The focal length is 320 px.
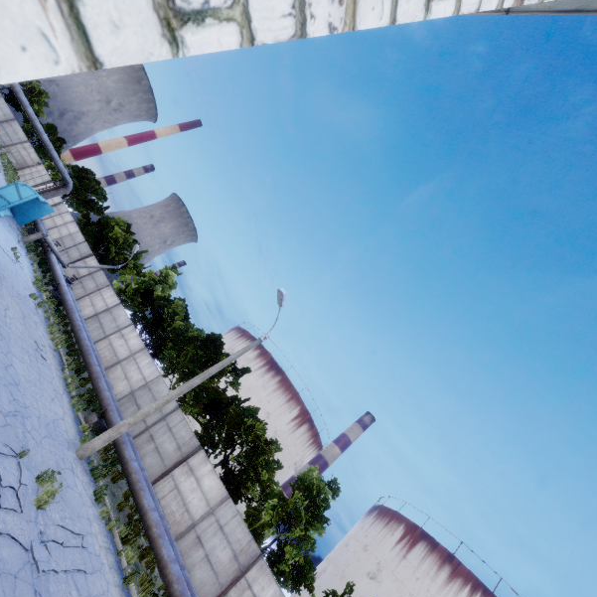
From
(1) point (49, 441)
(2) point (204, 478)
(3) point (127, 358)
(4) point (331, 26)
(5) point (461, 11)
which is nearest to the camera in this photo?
(4) point (331, 26)

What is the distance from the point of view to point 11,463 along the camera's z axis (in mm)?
8249

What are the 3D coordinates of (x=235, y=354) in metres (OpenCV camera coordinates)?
(-3.03, 2.67, 15.40)

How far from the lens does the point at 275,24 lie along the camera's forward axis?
111cm

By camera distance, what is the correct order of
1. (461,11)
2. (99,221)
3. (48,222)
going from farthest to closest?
1. (99,221)
2. (48,222)
3. (461,11)

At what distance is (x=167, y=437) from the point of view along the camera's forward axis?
1756 centimetres

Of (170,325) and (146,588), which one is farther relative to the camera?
(170,325)

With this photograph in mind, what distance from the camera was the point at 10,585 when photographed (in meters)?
6.19

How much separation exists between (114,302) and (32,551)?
21167 mm

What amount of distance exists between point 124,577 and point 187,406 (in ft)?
37.8

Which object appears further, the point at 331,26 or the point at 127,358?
the point at 127,358

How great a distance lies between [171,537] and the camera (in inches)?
507

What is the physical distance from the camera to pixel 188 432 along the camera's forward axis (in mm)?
17648

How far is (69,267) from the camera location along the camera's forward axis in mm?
27050

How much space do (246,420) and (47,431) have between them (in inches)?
463

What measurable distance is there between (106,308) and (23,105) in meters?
17.9

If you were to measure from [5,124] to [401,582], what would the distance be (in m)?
101

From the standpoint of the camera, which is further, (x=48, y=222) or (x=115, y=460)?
(x=48, y=222)

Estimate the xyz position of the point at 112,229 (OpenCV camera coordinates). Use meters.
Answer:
(-21.71, -8.04, 36.92)

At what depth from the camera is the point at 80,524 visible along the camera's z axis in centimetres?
959

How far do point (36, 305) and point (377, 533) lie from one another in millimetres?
82841

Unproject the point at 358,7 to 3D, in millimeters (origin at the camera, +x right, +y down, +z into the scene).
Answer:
(241, -1182, 1266)

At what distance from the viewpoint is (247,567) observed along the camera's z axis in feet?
44.7
